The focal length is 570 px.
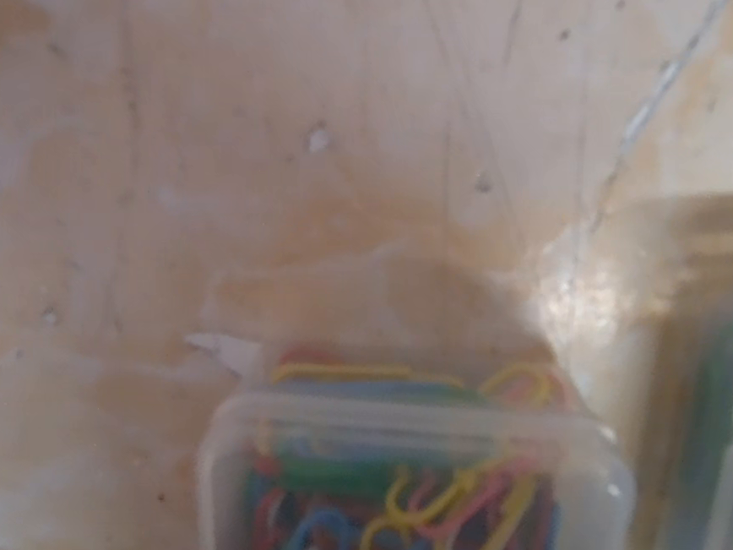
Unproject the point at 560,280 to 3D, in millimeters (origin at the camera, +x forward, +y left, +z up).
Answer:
(82, -29, -1)

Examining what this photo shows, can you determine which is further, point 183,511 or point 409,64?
point 183,511

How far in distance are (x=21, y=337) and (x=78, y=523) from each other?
0.034 m

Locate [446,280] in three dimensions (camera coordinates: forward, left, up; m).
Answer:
(0.083, -0.012, -0.001)

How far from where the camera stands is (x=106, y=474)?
9.6cm

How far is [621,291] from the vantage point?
0.272ft

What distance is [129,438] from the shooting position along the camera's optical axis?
0.093 metres

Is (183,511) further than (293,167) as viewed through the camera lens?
Yes

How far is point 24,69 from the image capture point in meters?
0.072

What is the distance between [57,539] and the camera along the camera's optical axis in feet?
0.330

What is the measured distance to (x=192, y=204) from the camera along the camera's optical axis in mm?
79

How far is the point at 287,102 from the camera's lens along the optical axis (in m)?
0.074

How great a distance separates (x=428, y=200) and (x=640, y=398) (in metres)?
0.047

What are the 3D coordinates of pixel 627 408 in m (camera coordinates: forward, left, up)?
(0.091, -0.043, -0.020)

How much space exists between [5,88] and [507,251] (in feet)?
0.224

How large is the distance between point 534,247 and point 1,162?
7.3cm

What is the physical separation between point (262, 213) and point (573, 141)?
43mm

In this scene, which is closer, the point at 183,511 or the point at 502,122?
the point at 502,122

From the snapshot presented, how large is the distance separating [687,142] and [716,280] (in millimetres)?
21

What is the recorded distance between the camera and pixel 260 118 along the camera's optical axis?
0.244 ft

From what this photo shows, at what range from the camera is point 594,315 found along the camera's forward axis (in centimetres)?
8.4
